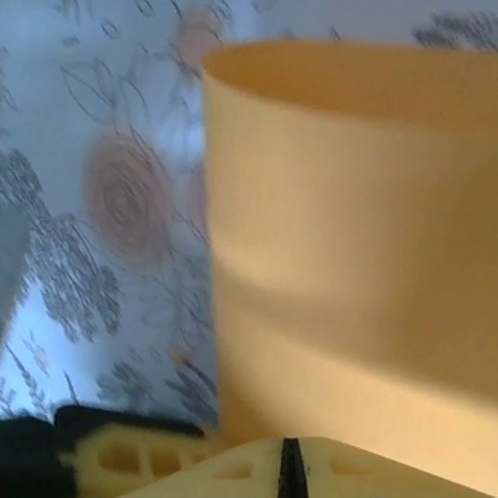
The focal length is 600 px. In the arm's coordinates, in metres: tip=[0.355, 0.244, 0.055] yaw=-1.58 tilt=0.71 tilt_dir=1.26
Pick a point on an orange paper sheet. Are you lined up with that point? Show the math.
Orange paper sheet: pixel (489, 260)
Spot straight below the gripper: (412, 372)
Error right in the image ≈ 0.016 m
Error up in the image ≈ 0.027 m
Image right, in the arm's axes = (cos(yaw), sin(yaw)) = (cos(-1.58), sin(-1.58)) = (-0.009, -1.000)
Image up, in the arm's axes = (-sin(yaw), cos(yaw)) = (1.000, -0.009)
Move = error right × image right + error up × image up = 0.016 × (-0.009, -1.000) + 0.027 × (1.000, -0.009) = (0.027, -0.016) m
Goal = tip + move = (0.355, 0.244) + (0.027, -0.016) = (0.382, 0.228) m
Distance to move = √(0.027² + (-0.016)²) = 0.031 m
Lined up (within 0.02 m)? 0.031 ≥ 0.02, so no
